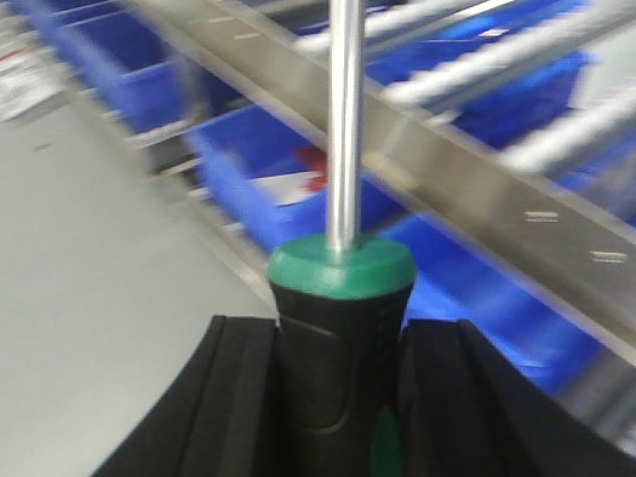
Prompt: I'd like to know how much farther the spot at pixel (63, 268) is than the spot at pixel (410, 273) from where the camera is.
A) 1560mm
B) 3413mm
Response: A) 1560mm

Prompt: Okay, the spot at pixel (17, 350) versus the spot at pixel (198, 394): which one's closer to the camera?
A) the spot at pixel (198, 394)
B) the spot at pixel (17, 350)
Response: A) the spot at pixel (198, 394)

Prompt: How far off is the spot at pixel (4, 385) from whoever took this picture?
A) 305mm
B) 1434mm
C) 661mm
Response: B) 1434mm

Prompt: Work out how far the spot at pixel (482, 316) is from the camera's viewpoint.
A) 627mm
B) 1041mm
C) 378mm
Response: B) 1041mm

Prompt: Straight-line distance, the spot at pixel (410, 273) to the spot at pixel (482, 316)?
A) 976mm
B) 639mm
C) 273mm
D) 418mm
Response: A) 976mm

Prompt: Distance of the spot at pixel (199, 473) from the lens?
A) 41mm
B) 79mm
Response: B) 79mm

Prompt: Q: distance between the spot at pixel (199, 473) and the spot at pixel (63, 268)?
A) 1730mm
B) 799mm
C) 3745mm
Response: A) 1730mm

